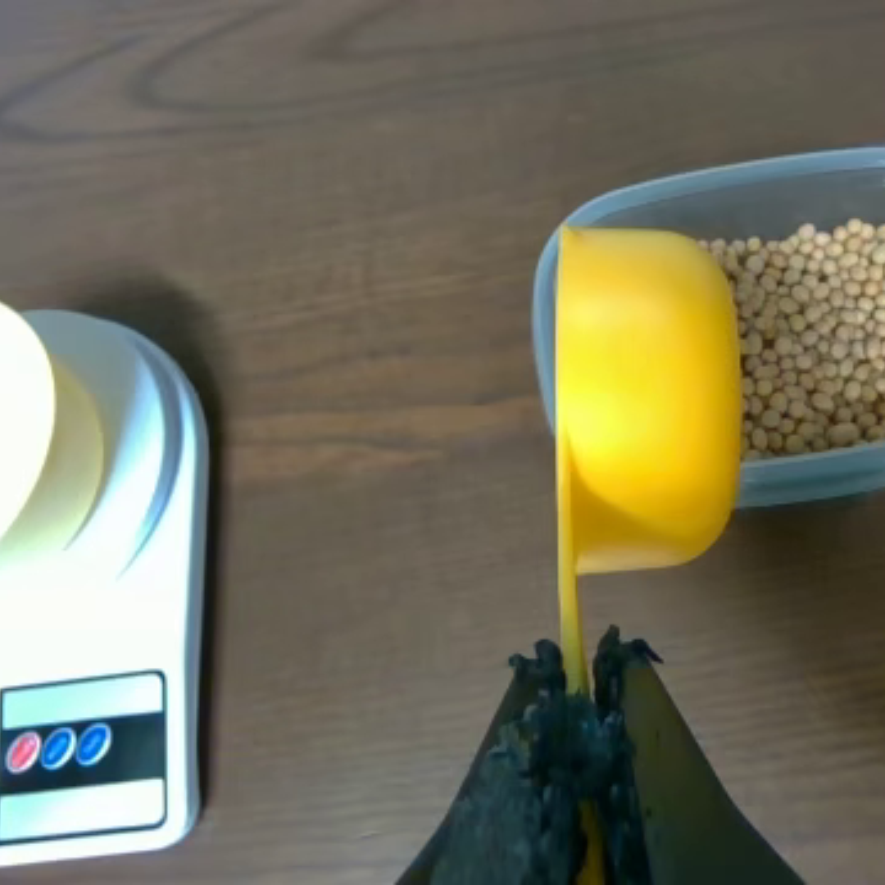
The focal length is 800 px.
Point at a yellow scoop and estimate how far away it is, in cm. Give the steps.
Position in the image: (625, 409)
Edges: (556, 459), (738, 459)
Apparent size = 738 - 556 = 182 px
True size ≈ 2.7 cm
Distance from the camera = focal length × true size / apparent size = 800 × 2.7 / 182 = 11.9 cm
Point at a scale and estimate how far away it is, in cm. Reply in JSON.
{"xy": [3, 721], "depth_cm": 29.7}
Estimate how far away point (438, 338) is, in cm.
35.7
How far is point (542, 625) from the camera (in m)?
0.305
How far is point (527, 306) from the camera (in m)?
0.357
